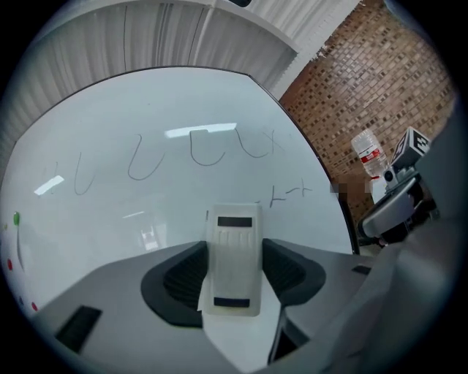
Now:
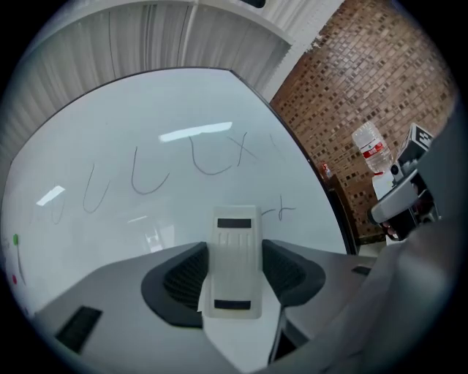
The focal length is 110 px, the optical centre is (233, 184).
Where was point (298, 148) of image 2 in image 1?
[309, 147]
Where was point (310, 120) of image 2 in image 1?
[312, 125]
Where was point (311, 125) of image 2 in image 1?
[313, 130]
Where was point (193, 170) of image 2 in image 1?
[242, 152]
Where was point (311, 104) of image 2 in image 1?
[313, 111]
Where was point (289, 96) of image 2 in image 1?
[293, 102]
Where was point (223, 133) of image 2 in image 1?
[258, 128]
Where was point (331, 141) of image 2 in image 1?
[331, 146]
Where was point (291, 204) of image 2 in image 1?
[309, 186]
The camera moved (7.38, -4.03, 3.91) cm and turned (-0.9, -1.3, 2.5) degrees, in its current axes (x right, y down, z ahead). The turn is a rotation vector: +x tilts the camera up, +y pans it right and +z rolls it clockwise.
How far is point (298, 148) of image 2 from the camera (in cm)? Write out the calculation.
In image 1: (309, 147)
Lens distortion: too large to triangulate
Depth by eye ≈ 24.1 cm
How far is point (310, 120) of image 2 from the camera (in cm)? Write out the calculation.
In image 1: (312, 125)
Lens distortion: too large to triangulate
Depth by eye ≈ 109.6 cm
